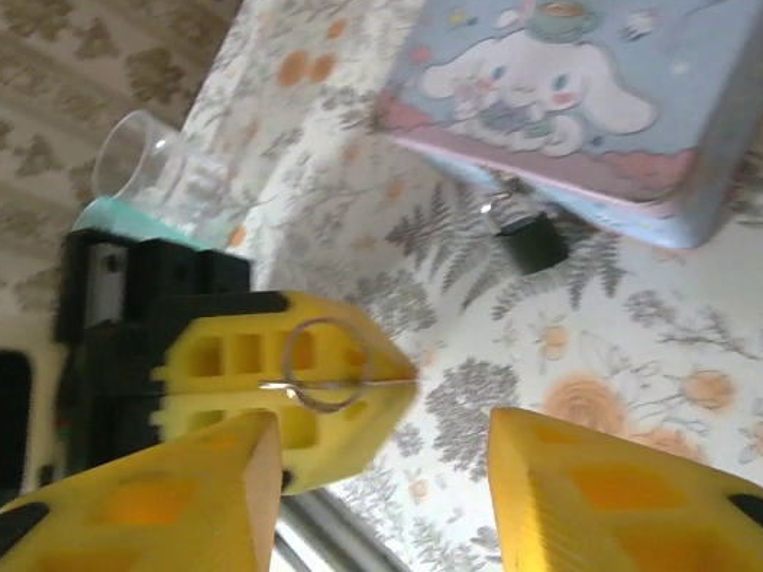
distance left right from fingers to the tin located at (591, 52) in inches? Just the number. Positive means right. +3.8
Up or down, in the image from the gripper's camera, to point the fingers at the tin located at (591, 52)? up
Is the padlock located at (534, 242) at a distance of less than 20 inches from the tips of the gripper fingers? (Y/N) Y
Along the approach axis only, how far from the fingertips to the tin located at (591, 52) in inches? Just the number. 7.4
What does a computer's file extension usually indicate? The file's type or format
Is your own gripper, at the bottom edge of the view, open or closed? Open
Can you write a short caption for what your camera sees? A second yellow gripper holds a metal ring over a floral tablecloth, near a pastel cartoon box with a small padlock.
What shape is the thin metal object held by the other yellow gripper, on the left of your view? A round ring
